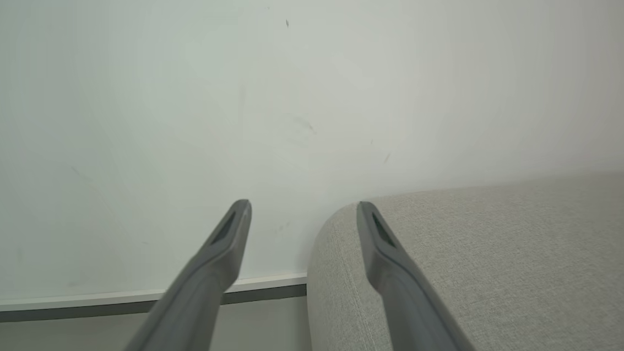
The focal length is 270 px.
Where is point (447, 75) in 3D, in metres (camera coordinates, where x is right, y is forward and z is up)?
(0.242, 0.492, 0.179)

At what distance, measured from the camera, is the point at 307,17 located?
0.432m

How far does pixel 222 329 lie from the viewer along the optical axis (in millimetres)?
584

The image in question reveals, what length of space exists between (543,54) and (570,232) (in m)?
0.377

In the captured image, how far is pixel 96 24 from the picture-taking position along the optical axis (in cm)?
39.8

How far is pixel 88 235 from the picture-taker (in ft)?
1.747

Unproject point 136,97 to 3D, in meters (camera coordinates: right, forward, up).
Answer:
(-0.295, 0.444, 0.130)

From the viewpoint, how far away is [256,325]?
1.939 feet

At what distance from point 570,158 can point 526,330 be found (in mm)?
592

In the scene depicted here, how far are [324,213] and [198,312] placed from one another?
52.1 centimetres

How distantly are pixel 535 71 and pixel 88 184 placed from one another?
34.17 inches

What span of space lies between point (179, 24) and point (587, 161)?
874 mm

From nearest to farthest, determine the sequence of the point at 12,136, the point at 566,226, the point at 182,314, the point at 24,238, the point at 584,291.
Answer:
the point at 182,314 < the point at 584,291 < the point at 566,226 < the point at 12,136 < the point at 24,238

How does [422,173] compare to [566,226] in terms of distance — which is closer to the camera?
[566,226]

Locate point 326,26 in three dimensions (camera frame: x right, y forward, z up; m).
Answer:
(0.021, 0.440, 0.238)

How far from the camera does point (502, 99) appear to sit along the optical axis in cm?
51.9

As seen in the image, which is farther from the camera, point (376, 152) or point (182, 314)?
point (376, 152)

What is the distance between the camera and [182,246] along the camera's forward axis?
57.2cm

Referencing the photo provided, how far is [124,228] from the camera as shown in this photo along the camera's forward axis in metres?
0.536

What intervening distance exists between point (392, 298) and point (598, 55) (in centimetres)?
72.3

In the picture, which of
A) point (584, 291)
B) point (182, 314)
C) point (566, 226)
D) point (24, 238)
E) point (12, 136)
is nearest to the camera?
point (182, 314)

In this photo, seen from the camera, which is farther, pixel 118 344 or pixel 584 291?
pixel 118 344

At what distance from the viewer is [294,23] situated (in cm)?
43.3
